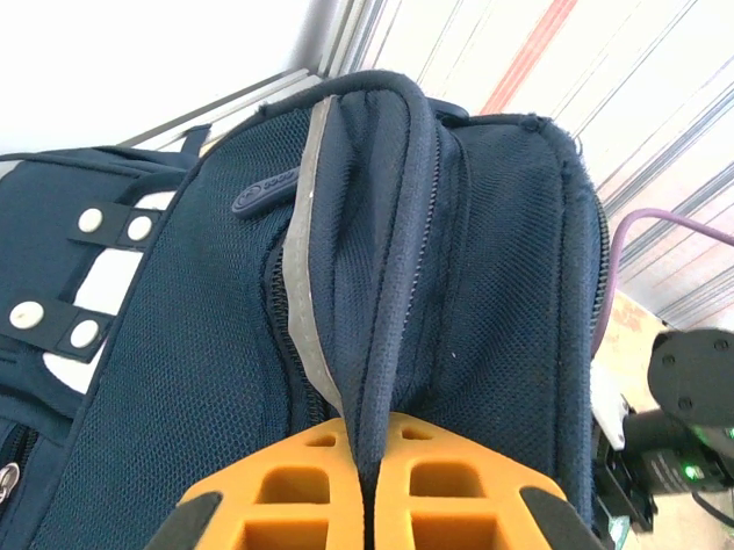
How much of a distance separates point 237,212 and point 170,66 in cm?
44.2

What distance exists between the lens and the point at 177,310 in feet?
0.412

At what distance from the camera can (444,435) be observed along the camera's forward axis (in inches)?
3.10

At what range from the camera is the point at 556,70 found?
1.921 ft

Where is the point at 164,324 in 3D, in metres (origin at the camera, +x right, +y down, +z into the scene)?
(-0.057, 0.014, 0.126)

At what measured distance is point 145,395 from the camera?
0.120 m

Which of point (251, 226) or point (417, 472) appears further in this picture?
point (251, 226)

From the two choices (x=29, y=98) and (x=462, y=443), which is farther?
(x=29, y=98)

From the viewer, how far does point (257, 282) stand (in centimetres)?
11.6

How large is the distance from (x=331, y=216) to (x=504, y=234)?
1.53 inches

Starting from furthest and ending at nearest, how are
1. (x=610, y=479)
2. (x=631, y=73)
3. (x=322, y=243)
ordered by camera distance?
(x=631, y=73), (x=610, y=479), (x=322, y=243)

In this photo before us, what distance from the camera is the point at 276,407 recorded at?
0.108m

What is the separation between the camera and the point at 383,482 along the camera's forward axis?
0.213 feet

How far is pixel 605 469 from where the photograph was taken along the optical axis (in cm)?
29.7

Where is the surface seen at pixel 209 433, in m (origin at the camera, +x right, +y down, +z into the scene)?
(-0.039, 0.039, 0.111)

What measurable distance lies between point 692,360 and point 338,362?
10.06 inches

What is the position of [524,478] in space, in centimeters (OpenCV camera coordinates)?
(2.3, 2.9, 6.5)

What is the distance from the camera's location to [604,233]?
0.314ft

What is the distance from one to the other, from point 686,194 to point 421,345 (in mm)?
660

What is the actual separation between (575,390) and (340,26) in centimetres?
72.1

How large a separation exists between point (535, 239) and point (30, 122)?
43.6cm

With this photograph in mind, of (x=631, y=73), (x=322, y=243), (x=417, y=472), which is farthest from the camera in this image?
(x=631, y=73)

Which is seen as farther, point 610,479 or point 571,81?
point 571,81
